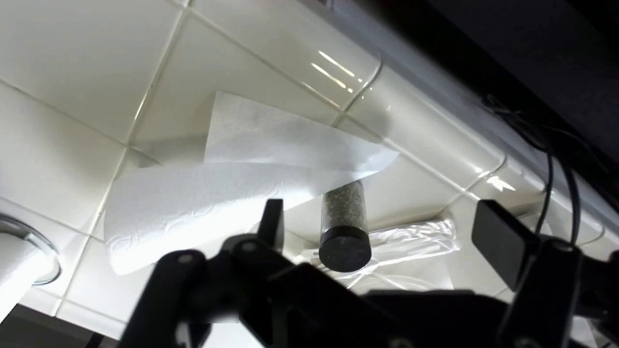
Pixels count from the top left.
Of pixel (151, 288) and pixel (181, 158), the more remote from the camera is pixel (181, 158).
Pixel (128, 66) is at a depth of 0.310 metres.
From pixel (151, 288) to pixel (16, 82) it is 0.343 metres.
